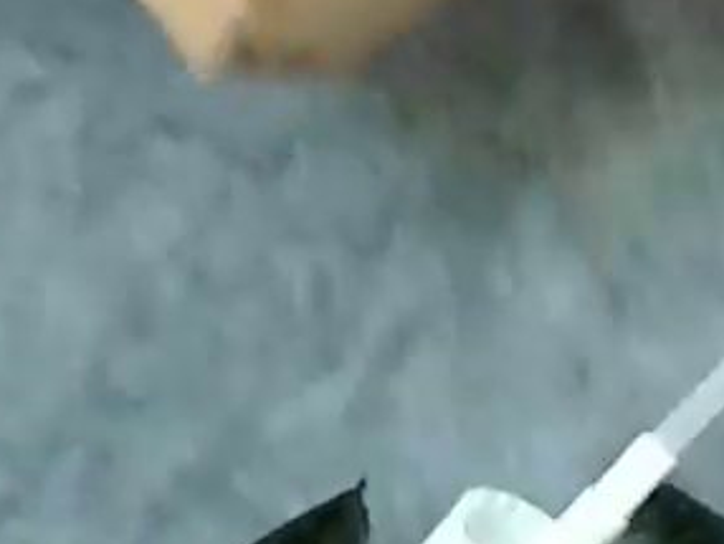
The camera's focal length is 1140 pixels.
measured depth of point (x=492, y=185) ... 11.7 cm.
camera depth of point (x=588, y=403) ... 11.9 cm.
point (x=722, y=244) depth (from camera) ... 11.3 cm.
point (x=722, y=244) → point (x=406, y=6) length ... 4.0 cm.
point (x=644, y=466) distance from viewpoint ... 11.1 cm.
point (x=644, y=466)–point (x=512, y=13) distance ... 4.7 cm.
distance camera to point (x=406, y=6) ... 9.9 cm.
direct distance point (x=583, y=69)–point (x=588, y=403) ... 3.4 cm.
